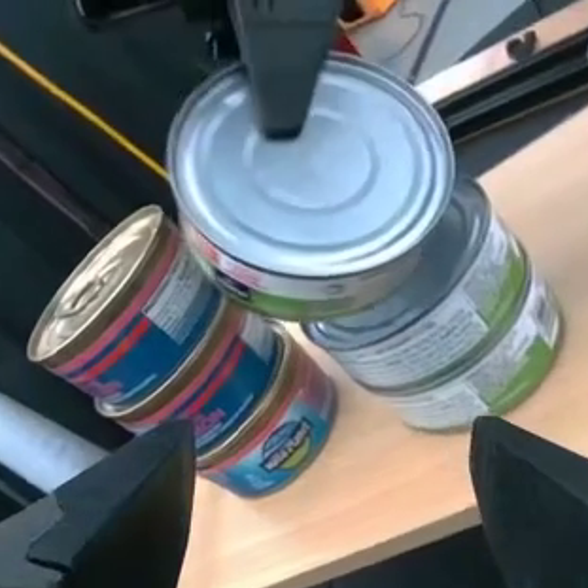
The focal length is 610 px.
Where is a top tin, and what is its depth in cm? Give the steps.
Pixel: (103, 284)
Edge pixels: (40, 360), (163, 214)
Span in the image = sqrt((163 - 40)**2 + (360 - 214)**2) = 191 px
Physical span ~ 8.0 cm
Depth = focal length * physical span / span in the image = 610 * 8.0 / 191 = 25.5 cm
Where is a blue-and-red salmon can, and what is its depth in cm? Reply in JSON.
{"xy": [127, 318], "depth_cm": 24.0}
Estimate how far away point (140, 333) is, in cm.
24.4
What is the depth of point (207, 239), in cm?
18.7
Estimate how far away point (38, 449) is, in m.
1.268
